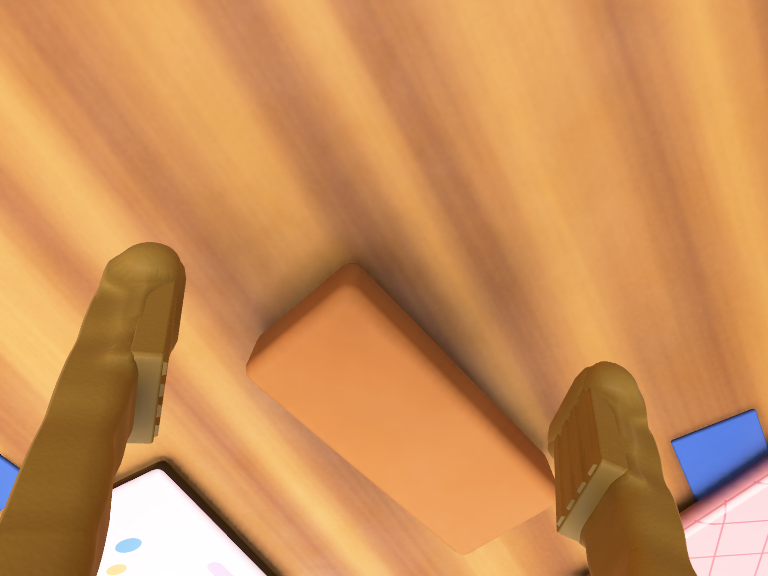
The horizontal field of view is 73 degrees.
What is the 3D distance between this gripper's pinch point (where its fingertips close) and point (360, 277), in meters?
0.04

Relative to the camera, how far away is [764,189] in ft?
0.55

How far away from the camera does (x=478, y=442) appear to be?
7.05 inches

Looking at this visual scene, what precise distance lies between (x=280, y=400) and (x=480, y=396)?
2.84 inches

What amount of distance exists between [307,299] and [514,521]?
115 millimetres

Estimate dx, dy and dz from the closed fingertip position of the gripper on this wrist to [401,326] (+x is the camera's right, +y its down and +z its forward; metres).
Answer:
(0.007, -0.004, 0.033)

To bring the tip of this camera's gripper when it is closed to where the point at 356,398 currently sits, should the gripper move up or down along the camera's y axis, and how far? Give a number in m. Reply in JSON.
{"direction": "down", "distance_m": 0.021}

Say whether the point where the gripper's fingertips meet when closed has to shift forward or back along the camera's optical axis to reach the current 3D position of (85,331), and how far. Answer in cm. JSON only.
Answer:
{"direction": "back", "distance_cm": 4.1}

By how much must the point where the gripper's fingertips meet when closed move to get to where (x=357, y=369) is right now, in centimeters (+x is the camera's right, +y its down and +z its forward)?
(-0.8, 1.0, 3.2)

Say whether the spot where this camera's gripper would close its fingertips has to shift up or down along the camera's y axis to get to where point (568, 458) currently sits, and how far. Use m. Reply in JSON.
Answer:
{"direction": "down", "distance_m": 0.023}

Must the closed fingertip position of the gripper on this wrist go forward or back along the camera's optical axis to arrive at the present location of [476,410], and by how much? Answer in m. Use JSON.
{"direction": "forward", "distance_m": 0.042}

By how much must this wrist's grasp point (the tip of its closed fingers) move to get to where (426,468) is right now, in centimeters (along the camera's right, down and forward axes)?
(1.6, 4.8, 4.9)

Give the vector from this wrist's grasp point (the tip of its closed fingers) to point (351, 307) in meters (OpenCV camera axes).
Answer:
(-0.009, -0.010, 0.022)

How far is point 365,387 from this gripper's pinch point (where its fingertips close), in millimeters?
39

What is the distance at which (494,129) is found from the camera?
0.525 ft

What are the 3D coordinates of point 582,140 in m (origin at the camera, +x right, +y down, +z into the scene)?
(0.062, -0.046, 0.161)

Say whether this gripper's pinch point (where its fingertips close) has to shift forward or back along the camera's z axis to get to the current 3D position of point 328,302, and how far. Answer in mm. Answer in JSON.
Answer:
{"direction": "forward", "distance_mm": 24}

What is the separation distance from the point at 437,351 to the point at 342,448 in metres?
0.05

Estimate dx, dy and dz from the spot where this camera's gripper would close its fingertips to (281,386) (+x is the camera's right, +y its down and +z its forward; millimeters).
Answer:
(-33, 16, 34)

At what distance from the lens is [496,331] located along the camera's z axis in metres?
0.19
